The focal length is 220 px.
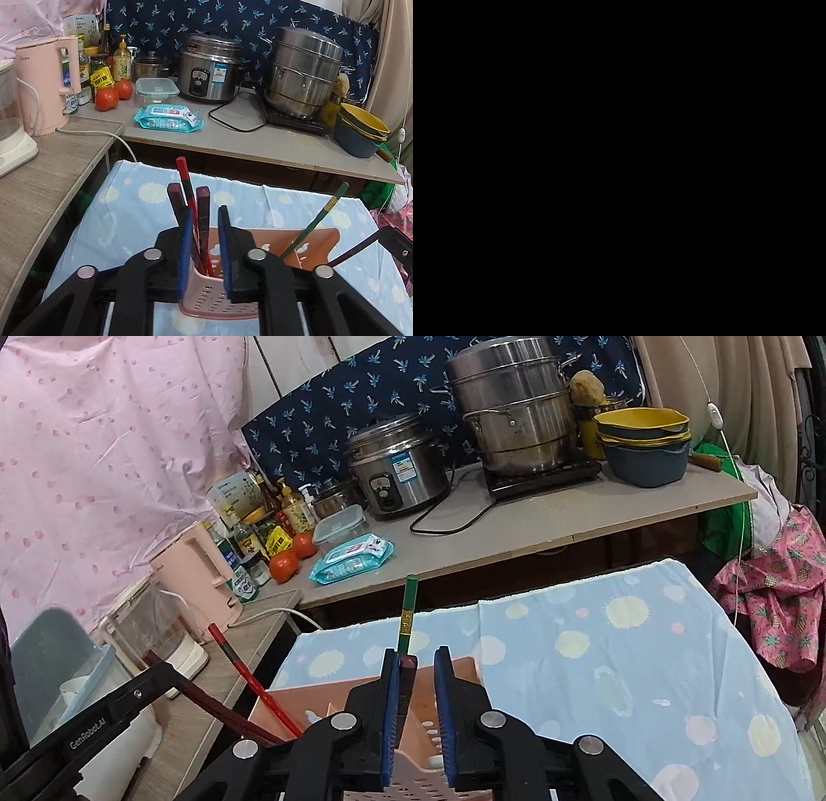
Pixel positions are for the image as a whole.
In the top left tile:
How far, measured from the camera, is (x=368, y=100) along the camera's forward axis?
0.884 meters

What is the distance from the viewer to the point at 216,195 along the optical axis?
465 mm

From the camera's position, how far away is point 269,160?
594mm

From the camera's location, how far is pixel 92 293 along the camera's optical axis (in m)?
0.054

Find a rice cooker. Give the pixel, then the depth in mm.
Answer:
[209,68], 736 mm

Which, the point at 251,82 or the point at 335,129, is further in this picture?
the point at 251,82

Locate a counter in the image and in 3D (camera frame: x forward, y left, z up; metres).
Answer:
(240,136), at (0.661, -0.104, 0.094)

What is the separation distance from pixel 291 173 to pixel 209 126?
1.070 ft

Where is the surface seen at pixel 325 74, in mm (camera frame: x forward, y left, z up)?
(646, -421, 322)

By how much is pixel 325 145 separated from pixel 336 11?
0.837 m

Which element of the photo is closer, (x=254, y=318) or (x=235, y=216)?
(x=254, y=318)

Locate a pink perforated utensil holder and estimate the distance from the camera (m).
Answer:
(218, 294), 0.203 m

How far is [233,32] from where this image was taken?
2.914 ft

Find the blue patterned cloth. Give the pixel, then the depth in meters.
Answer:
(140, 194), 0.425 meters

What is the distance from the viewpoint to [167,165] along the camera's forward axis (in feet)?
2.118

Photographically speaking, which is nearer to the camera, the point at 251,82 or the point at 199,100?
the point at 199,100

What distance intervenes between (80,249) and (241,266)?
0.329 metres

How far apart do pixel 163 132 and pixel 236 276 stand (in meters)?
0.574

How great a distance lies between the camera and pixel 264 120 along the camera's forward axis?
2.647ft

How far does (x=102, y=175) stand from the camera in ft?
1.723

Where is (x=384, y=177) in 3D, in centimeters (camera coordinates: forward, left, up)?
(62.3, -66.0, -4.7)

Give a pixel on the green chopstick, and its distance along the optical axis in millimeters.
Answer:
(323, 215), 223 millimeters
